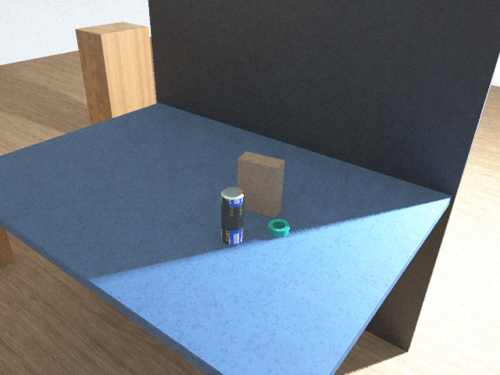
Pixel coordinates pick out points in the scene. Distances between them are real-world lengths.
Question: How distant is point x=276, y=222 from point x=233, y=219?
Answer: 14.6 cm.

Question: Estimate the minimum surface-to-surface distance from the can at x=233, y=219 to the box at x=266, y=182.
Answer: 10.7 cm.

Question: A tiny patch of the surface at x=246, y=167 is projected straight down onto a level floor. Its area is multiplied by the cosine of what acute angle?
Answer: 90 degrees.

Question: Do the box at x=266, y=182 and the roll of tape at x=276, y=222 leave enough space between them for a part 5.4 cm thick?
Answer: No.

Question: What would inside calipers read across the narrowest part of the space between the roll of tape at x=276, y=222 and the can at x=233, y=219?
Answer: 6.7 cm.

